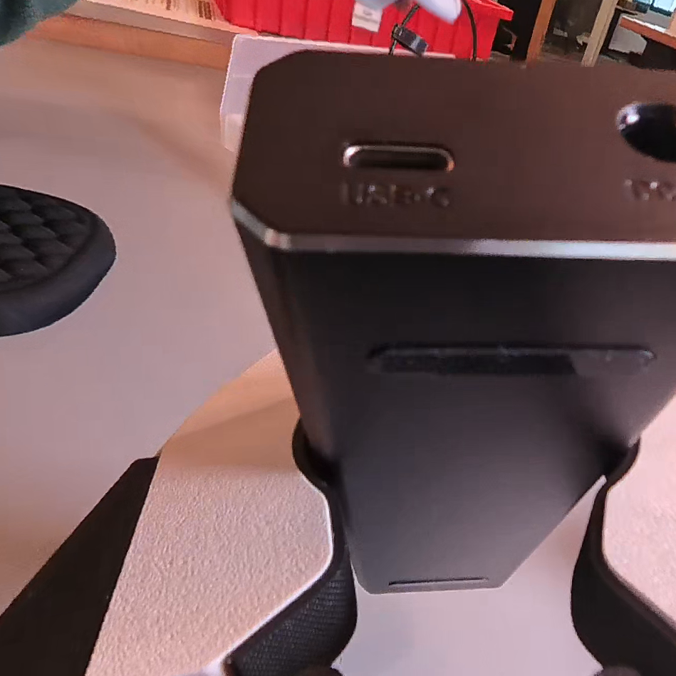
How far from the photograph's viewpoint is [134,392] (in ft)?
0.950

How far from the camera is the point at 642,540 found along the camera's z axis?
0.220ft

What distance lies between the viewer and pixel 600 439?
0.247ft

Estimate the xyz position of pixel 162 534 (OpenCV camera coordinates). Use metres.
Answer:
(-0.022, 0.027, 0.082)

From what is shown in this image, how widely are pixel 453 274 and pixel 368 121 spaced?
0.015m

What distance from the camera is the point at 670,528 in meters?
0.068

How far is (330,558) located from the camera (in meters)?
0.074

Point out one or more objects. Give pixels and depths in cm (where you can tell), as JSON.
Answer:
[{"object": "cable", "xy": [472, 25]}, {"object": "black USB hub", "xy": [508, 281], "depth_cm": 4.6}]

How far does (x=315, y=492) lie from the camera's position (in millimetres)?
84

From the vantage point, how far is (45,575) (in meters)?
0.080

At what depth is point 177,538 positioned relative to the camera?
0.081m

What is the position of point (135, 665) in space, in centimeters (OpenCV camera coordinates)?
(-2.0, 3.6, 6.6)
